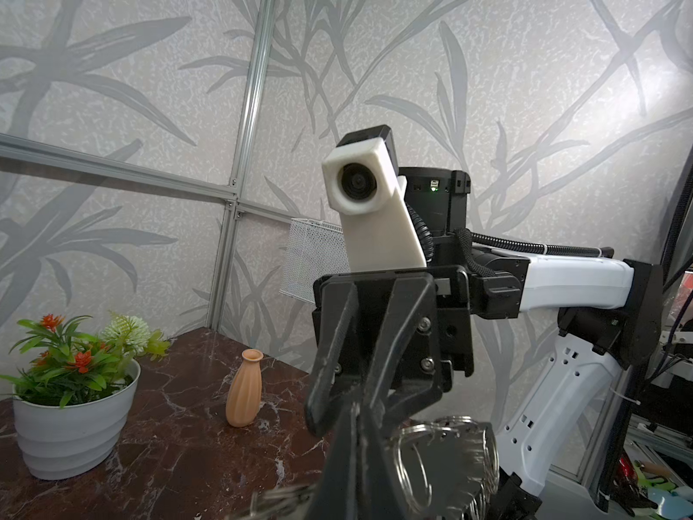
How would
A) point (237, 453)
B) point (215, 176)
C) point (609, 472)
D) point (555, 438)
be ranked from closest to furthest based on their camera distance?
1. point (555, 438)
2. point (237, 453)
3. point (609, 472)
4. point (215, 176)

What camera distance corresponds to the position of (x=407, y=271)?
0.600 ft

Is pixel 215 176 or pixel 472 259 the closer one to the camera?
pixel 472 259

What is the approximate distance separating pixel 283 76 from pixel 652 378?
1.068 metres

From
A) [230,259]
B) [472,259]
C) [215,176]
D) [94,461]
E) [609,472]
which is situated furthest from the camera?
[230,259]

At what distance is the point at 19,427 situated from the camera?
0.373 meters

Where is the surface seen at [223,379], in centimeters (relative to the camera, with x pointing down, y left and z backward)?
(25.5, 27.9, -67.6)

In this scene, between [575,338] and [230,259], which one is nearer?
[575,338]

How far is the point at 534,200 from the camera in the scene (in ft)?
2.093

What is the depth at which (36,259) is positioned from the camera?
517mm

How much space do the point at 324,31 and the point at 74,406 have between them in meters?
0.888

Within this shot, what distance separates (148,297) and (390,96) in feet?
2.485

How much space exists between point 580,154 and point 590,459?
607 mm

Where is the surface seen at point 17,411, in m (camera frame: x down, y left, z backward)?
(0.171, 0.398, -0.368)

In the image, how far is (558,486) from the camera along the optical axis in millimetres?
593

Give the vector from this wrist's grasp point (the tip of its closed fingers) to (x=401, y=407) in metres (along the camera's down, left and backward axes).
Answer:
(0.013, -0.023, -0.040)

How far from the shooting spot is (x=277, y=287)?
873mm

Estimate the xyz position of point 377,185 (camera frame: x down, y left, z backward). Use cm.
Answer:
(-3.8, -1.7, -16.0)

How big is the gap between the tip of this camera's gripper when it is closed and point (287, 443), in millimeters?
538

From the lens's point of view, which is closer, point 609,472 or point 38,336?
point 38,336

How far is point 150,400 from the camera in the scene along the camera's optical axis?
1.872 ft

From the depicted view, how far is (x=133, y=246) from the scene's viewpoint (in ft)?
2.180

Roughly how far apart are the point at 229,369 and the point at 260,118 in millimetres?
651

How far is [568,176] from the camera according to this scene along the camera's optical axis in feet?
2.014

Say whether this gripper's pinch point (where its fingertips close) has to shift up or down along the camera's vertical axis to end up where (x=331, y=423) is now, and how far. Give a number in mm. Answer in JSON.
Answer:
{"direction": "down", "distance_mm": 18}

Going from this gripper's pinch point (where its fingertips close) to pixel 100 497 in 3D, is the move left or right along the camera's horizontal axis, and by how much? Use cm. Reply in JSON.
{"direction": "left", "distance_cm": 32.3}

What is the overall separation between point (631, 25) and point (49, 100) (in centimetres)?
106.5
